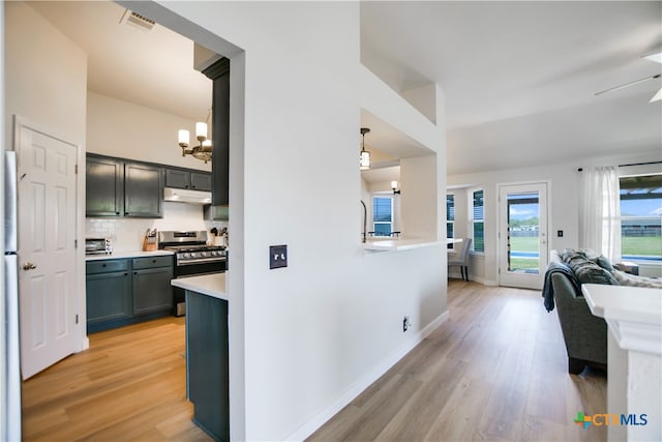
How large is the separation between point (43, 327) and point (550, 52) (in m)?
5.56

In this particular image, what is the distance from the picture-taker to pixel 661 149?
15.7 feet

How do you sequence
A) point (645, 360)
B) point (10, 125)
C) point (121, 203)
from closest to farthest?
point (645, 360) → point (10, 125) → point (121, 203)

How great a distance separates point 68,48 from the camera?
9.52 ft

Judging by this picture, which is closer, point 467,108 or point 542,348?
point 542,348

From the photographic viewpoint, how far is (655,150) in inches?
191

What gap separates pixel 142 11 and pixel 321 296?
1.69 m

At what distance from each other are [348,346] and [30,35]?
3650 millimetres

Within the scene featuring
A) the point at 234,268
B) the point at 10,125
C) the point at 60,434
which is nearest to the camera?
the point at 234,268

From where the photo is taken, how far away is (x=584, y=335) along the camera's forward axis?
8.35ft

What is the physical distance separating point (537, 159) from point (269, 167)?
5933mm

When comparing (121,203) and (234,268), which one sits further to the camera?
(121,203)

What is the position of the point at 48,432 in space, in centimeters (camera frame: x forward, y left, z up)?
(186, 177, -132)

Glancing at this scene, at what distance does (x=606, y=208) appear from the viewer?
203 inches

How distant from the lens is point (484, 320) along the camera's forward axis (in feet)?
13.1

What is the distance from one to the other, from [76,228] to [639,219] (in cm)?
806

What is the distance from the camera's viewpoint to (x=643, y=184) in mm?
5047

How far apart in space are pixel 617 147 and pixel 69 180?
25.3 feet

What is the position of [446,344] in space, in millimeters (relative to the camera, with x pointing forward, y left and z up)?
(3213, -1243, -1327)

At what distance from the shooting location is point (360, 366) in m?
2.33

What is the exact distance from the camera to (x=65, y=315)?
2943mm

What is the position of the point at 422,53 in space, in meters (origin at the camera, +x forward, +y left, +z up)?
(3.03, -0.93, 1.70)

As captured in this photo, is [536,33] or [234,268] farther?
[536,33]
